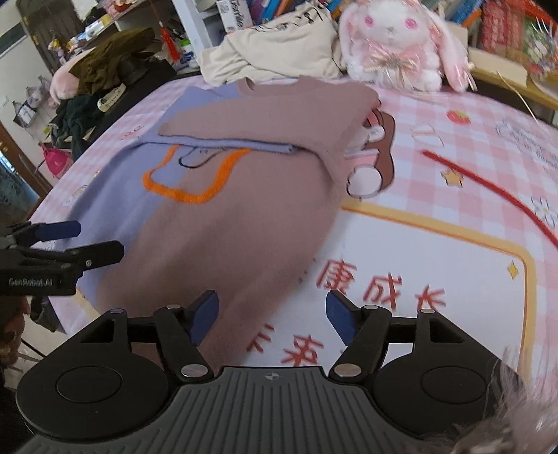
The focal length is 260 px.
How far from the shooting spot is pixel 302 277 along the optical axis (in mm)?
200

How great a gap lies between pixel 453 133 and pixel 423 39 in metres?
0.149

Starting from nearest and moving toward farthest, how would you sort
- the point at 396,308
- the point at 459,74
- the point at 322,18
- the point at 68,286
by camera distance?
the point at 68,286 → the point at 396,308 → the point at 459,74 → the point at 322,18

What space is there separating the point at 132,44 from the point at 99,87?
0.164 metres

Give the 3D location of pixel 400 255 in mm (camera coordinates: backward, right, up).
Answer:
(-188, 103, -17)

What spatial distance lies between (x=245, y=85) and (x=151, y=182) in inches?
10.08

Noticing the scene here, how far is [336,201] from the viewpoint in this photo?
21.9 centimetres

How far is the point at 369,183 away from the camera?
0.779ft

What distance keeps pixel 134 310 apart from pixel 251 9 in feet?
2.135

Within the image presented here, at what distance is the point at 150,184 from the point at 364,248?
270 millimetres

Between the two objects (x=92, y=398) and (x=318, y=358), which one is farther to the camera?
(x=318, y=358)

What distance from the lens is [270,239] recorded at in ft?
0.717

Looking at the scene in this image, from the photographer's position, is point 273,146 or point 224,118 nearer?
point 273,146

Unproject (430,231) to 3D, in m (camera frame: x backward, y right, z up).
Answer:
(-0.191, 0.135, 0.002)

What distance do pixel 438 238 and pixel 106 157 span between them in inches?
22.64

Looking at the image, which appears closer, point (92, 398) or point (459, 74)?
point (92, 398)

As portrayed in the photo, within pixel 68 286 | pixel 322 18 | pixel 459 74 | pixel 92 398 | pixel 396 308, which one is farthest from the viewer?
pixel 322 18

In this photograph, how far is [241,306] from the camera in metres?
0.190

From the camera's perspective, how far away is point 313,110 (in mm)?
303

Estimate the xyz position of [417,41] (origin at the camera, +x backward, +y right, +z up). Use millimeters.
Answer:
(-249, 208, 271)

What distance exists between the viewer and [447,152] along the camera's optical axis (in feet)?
0.774

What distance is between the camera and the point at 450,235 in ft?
0.603

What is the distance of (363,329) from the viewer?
0.077 metres
